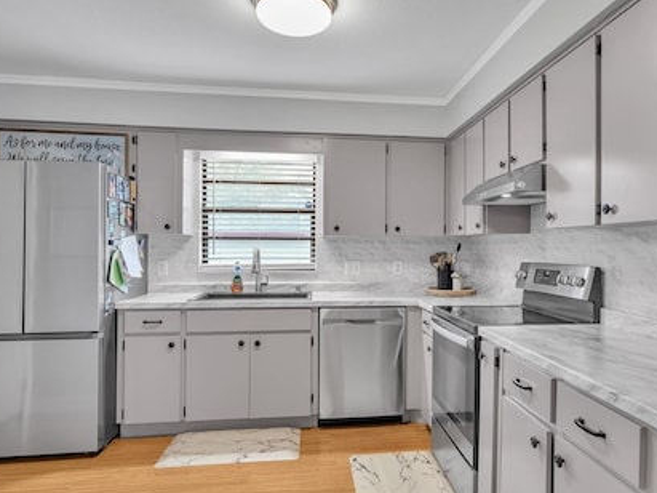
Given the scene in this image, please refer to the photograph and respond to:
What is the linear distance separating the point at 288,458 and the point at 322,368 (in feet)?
2.13

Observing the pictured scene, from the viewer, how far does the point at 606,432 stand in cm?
113

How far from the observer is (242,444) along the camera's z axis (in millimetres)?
3080

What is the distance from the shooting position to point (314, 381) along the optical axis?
3320 millimetres

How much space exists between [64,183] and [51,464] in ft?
5.46

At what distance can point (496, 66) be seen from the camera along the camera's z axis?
2624 mm

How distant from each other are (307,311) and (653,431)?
249 cm

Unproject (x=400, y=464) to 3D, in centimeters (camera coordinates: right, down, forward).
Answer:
(43, 128, 269)

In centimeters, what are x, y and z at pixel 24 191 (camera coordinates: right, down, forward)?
(-175, -32, 301)

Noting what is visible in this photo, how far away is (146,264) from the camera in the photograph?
3.87 metres

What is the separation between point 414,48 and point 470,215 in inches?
44.9

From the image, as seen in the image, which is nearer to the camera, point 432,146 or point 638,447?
point 638,447

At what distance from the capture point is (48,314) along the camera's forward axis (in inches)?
118

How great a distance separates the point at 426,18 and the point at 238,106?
1705 millimetres

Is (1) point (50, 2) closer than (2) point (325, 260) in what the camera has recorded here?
Yes

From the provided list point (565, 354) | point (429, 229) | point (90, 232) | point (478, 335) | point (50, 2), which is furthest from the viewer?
point (429, 229)

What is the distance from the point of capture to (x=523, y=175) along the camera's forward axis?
6.84 feet

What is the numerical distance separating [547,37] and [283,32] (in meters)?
1.23

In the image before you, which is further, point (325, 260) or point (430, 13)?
point (325, 260)

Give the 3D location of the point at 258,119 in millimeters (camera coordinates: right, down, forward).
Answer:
(-509, -951, 3658)

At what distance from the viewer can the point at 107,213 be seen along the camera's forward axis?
309cm

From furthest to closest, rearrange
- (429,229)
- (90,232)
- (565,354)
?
(429,229), (90,232), (565,354)

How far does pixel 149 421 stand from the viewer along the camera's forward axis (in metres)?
3.27
